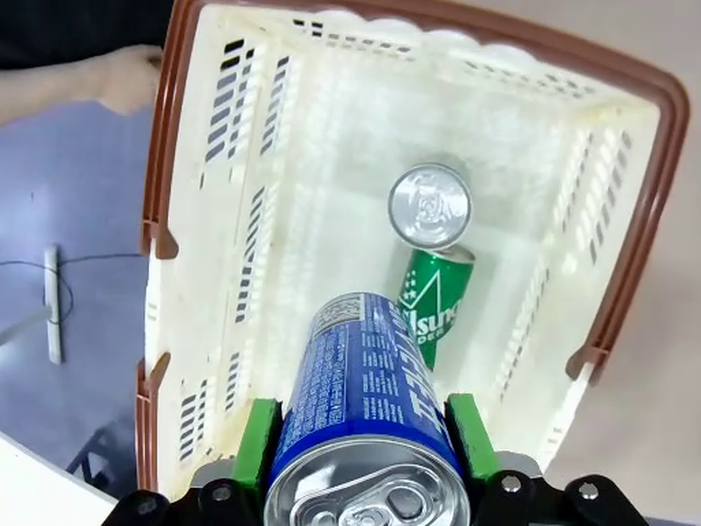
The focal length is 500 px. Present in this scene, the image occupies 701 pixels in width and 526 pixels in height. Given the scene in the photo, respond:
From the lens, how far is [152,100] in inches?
24.62

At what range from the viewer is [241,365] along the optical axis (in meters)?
0.46

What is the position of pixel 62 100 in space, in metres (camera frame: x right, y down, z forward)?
(-0.342, -0.197, 0.499)

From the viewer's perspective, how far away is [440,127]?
1.312 ft

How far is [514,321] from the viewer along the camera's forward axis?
1.394 ft

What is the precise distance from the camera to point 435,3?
0.20 meters

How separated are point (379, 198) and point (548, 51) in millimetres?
249

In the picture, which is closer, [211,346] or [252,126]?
[252,126]

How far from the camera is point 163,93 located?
0.23m

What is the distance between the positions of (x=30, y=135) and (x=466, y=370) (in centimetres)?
179.1

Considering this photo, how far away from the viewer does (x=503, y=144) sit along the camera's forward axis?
1.283 ft

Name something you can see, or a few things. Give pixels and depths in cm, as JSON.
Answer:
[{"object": "green can", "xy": [435, 273], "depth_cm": 38.2}, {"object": "Shopping basket", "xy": [662, 157], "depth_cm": 18.5}]

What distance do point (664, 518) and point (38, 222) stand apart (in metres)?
2.00

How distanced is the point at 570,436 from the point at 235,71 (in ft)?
1.45

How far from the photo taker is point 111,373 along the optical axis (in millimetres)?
1729

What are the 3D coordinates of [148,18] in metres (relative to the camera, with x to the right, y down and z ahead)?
(-0.255, -0.310, 0.538)

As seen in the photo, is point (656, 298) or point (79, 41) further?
point (79, 41)
